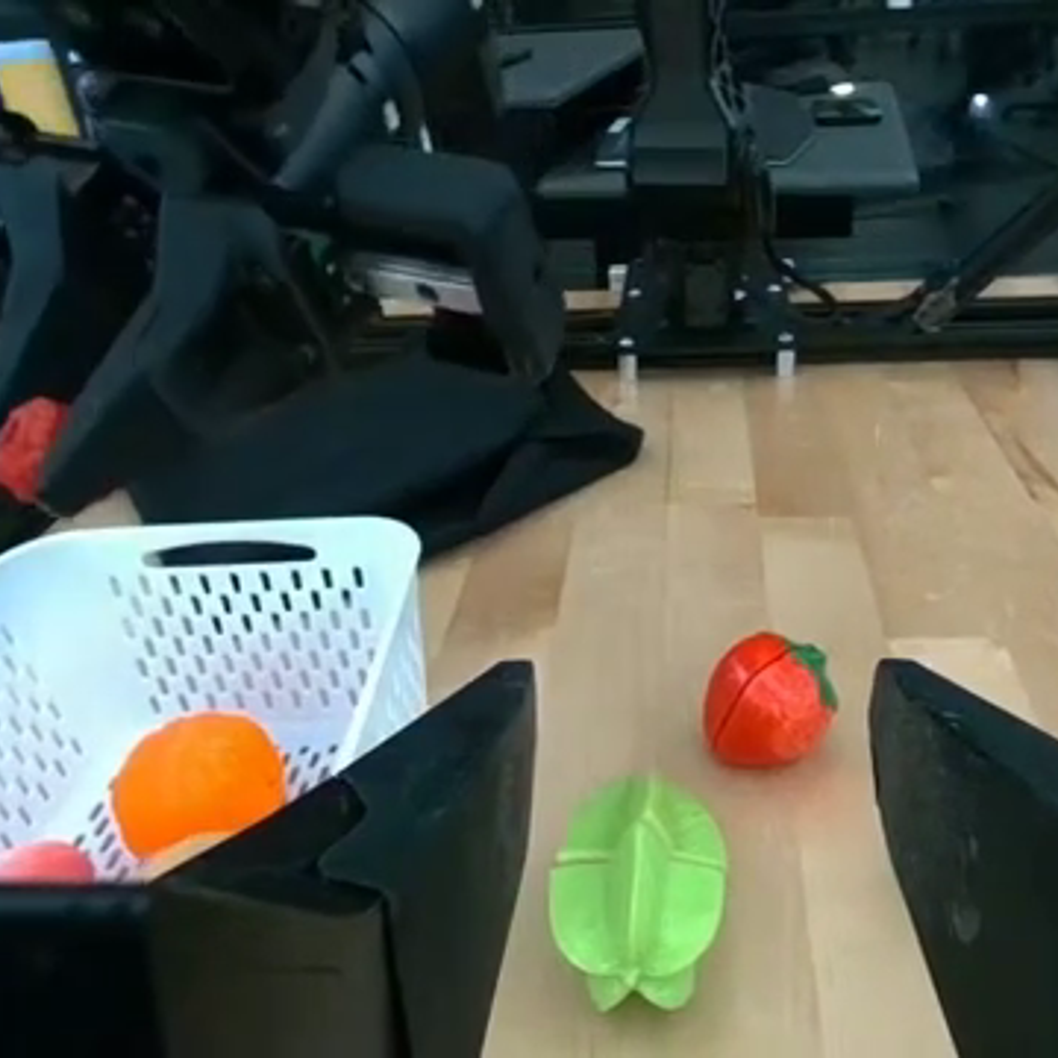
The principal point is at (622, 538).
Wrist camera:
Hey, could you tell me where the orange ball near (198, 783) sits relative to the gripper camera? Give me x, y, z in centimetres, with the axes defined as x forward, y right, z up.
(29.3, -13.1, -7.6)

